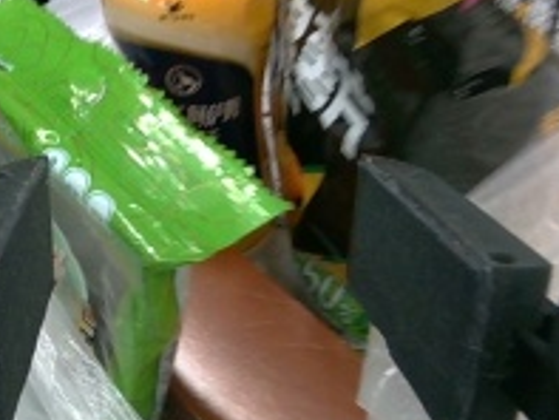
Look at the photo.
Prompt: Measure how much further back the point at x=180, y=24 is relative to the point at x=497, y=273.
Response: Depth difference is 111 millimetres.

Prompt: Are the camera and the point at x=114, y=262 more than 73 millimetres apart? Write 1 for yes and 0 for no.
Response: 1

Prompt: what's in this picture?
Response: a close-up of a pile of shiny packaged goods, including a bright green packet and an orange and dark one, with two dark gripper jaws at the sides.

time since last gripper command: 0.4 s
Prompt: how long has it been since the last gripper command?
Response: 0.4 s

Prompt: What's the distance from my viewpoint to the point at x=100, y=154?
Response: The depth is 133 millimetres.

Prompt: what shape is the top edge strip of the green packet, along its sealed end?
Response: jagged, like a zigzag

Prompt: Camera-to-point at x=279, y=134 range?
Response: 204 millimetres or so.

